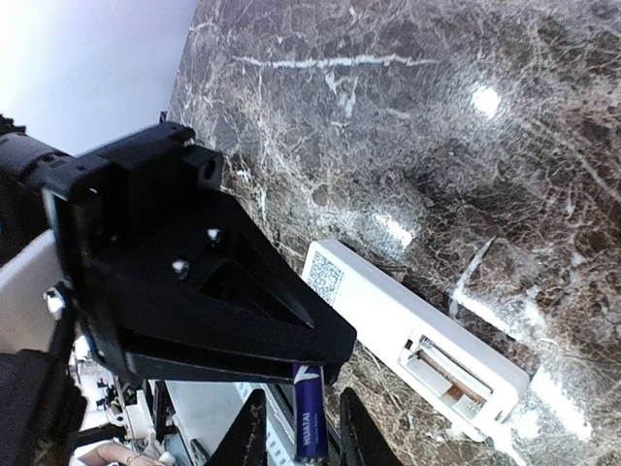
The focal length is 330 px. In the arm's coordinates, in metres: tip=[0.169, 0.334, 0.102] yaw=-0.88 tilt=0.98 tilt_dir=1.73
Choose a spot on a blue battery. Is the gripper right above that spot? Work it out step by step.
Blue battery: pixel (311, 429)
Where the gripper would land: (302, 402)
Offset right in the picture ≈ 0.008 m
Offset up in the picture ≈ -0.006 m
Picture right, in the arm's axes = (cos(yaw), sin(yaw)) = (cos(-0.88), sin(-0.88)) = (0.637, -0.771)
Picture up, in the arm's axes = (-sin(yaw), cos(yaw)) = (0.771, 0.637)
Move = offset right · picture right + offset up · picture up = 0.008 · (0.637, -0.771) + (-0.006) · (0.771, 0.637) = (0.000, -0.010) m
Goal = tip + move = (0.169, 0.334) + (0.000, -0.010) = (0.169, 0.324) m
Distance to move = √(0.000² + (-0.010)²) = 0.010 m
Lined up (within 0.02 m)? 0.010 < 0.02, so yes
